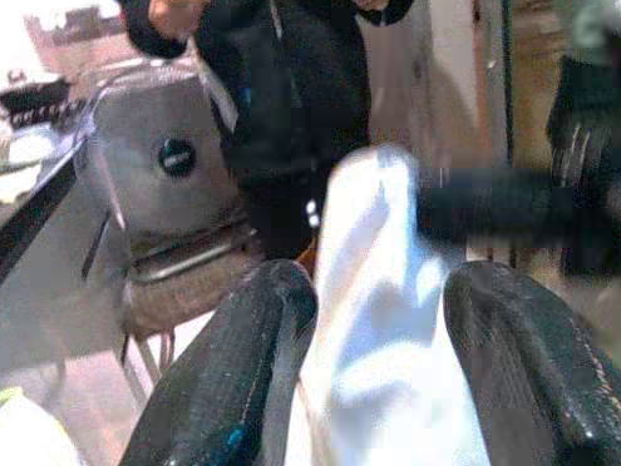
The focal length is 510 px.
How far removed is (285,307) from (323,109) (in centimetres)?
92.7

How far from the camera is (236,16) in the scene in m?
0.908

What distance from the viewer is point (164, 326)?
4.211ft

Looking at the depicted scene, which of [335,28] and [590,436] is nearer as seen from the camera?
[590,436]

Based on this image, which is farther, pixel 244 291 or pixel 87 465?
pixel 87 465

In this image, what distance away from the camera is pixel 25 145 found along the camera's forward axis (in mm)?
1190

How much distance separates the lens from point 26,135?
47.71 inches

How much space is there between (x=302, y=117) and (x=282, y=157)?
0.285 ft

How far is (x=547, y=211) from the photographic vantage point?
0.583 feet

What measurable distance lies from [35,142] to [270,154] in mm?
592

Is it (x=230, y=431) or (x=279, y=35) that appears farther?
(x=279, y=35)

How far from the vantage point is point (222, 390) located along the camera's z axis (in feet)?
0.208

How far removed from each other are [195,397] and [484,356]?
4.5cm

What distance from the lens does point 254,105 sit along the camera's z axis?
0.958 m

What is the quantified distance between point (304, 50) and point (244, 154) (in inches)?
8.91

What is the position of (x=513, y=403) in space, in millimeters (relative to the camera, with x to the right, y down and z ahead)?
(28, 24, 69)

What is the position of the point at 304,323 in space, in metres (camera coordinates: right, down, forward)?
(-0.001, 0.016, 0.088)

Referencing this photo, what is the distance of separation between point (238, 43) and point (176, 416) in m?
0.943

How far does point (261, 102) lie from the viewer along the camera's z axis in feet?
3.139

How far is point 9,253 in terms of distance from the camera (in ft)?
2.619

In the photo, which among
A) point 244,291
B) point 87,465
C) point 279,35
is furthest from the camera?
point 279,35

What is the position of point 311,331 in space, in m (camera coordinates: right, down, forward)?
(0.000, 0.018, 0.094)

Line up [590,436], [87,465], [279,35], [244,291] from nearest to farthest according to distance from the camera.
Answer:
[590,436]
[244,291]
[87,465]
[279,35]
